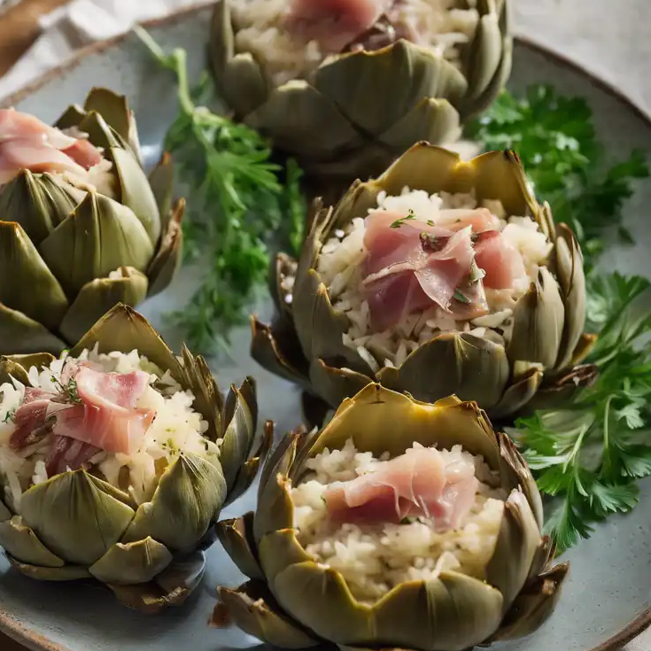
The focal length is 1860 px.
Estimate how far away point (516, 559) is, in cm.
47.0
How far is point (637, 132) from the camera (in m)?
0.632
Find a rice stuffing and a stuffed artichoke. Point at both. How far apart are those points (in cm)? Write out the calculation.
Rice stuffing: pixel (67, 398), depth: about 50.6 cm
Stuffed artichoke: pixel (393, 538), depth: about 47.6 cm
Difference across the image: about 9.2 cm
Depth difference = 50.6 - 47.6 = 3.0 cm
Straight-line distance = sqrt(difference across the image^2 + depth difference^2) = sqrt(9.2^2 + 3.0^2) = 9.7 cm
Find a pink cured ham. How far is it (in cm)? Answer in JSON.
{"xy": [407, 492], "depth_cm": 48.0}
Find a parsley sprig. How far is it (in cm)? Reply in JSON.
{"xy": [225, 207], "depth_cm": 61.9}
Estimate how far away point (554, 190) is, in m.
0.615
